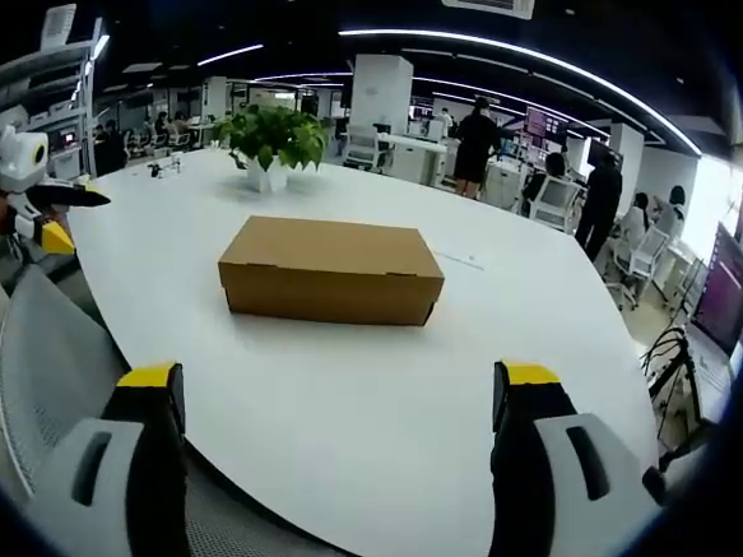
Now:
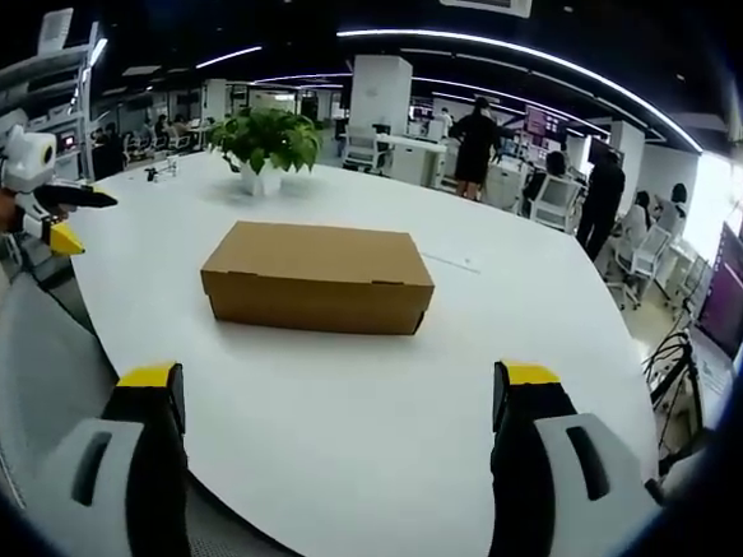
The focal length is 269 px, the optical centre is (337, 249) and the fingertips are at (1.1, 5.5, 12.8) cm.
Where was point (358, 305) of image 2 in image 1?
[372, 296]
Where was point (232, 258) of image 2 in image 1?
[249, 250]
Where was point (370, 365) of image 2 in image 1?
[383, 354]
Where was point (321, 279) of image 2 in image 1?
[338, 271]
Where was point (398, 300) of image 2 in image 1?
[410, 291]
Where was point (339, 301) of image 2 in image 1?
[354, 292]
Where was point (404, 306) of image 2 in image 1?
[416, 297]
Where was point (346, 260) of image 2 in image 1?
[360, 253]
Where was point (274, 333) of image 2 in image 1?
[288, 324]
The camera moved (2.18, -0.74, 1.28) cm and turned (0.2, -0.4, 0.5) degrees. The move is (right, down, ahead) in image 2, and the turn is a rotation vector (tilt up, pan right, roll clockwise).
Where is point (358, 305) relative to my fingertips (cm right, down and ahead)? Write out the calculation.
In image 1: (372, 296)
Lens distortion: small
Corrected for the turn = (372, 296) rotated by (-0.2, 0.4, -0.5) degrees = (374, 297)
Parallax in x = 374 − 358 = 16 px
Pixels from centre = 374 − 337 = 37 px
Depth = (focal length × move right − pixels from centre × move ahead) ÷ parallax = (269 × 2.18 − 37 × 1.28) ÷ 16 = (586.42 − 47.36) ÷ 16 = 539.06 ÷ 16 = 33.7 cm
Right of the camera ≈ 2.7 cm
Down from the camera ≈ 7.2 cm
From the fingertips = (right, down, depth) − fingertips = (2.7, 7.2, 33.7) − (1.1, 5.5, 12.8) = (1.6, 1.7, 20.9) cm
If I closed now, would that point be between the fingertips? no
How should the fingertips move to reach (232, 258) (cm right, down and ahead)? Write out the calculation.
In image 1: (249, 250)
Lens distortion: too large to triangulate
Estimated depth ≈ 33.9 cm
Right of the camera ≈ -13.9 cm
Down from the camera ≈ 1.2 cm
From the fingertips = (right, down, depth) − fingertips = (-13.9, 1.2, 33.9) − (1.1, 5.5, 12.8) = (-15.0, -4.3, 21.1) cm
If I closed now, would that point be between the fingertips? no
